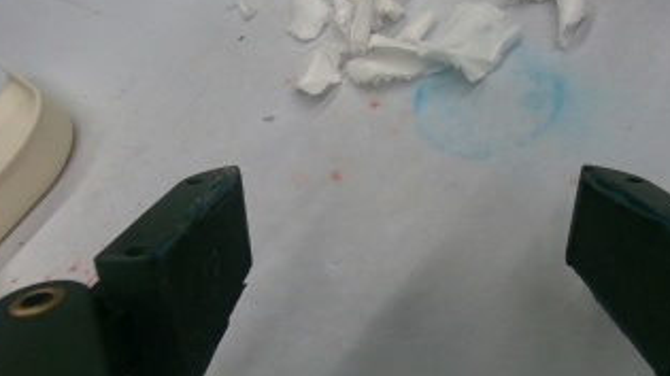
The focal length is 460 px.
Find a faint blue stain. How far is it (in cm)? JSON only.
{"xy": [486, 117], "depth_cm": 13.8}
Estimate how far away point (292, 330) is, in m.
0.13
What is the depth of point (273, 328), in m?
0.13
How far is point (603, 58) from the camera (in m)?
0.13
